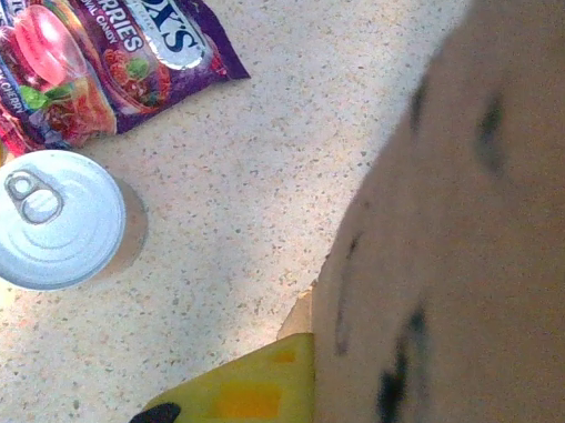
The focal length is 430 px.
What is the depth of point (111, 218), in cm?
23.5
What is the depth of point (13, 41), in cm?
26.6
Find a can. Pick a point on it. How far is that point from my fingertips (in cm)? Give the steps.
Where the fingertips would meet: pixel (324, 360), depth ≈ 9.3 cm
Can: pixel (58, 224), depth ≈ 22.9 cm
Ahead = object depth - fingertip depth = 22.9 - 9.3 = 13.6 cm
Right of the fingertips ≈ -14.0 cm
Down from the fingertips ≈ -2.2 cm
Distance = √(ahead² + right² + down²) = √(13.6² + (-14.0)² + (-2.2)²) = 19.6 cm
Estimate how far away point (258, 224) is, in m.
0.308
